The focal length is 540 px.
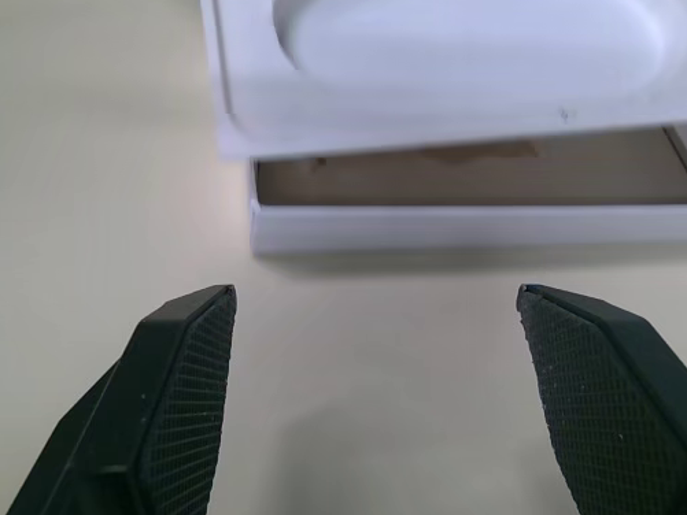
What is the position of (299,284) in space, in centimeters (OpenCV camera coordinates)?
(-1.3, 0.8, 15.9)

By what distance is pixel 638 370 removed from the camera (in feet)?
0.22

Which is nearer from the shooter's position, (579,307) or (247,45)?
(579,307)

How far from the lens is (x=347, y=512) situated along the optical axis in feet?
0.41

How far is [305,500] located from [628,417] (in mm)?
78

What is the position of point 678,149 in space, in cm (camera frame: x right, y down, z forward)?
(12.8, -4.1, 20.9)

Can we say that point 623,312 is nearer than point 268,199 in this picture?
Yes

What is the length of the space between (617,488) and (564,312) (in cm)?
2.7

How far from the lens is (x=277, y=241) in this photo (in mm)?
159

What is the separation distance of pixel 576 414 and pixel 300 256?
0.325 ft

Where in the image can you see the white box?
(501, 219)

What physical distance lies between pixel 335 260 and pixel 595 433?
0.10 m

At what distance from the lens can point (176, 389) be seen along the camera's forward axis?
0.07 m

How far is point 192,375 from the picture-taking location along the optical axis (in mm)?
73

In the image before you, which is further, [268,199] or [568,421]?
[268,199]

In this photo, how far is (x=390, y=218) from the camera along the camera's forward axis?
6.17 inches

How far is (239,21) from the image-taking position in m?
0.15

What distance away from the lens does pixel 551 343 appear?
0.09 m
